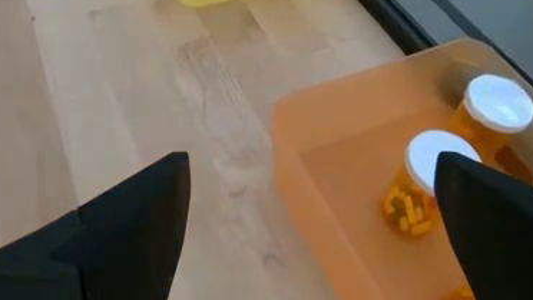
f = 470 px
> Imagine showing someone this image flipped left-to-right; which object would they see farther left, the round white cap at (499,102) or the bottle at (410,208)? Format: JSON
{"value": "the round white cap"}
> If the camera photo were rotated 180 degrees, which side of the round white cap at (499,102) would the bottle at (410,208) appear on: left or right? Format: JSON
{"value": "right"}
